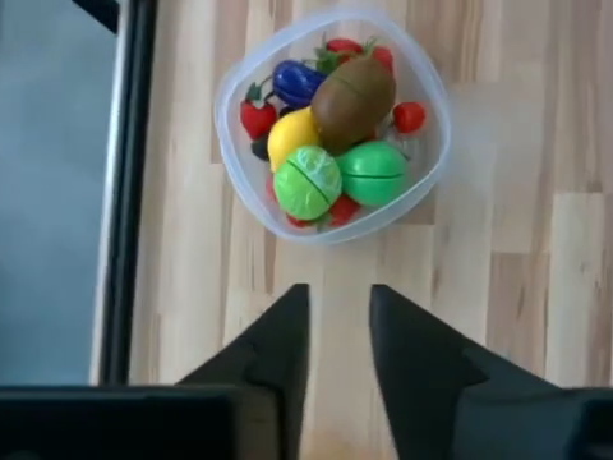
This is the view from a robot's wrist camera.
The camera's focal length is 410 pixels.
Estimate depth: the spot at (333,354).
35.5 cm
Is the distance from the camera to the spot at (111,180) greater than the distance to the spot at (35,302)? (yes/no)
no
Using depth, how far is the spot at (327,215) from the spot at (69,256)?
138.9 cm
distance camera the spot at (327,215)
32.3 cm
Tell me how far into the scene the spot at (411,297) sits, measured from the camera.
34.3 cm
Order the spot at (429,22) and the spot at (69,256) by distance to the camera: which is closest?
the spot at (429,22)
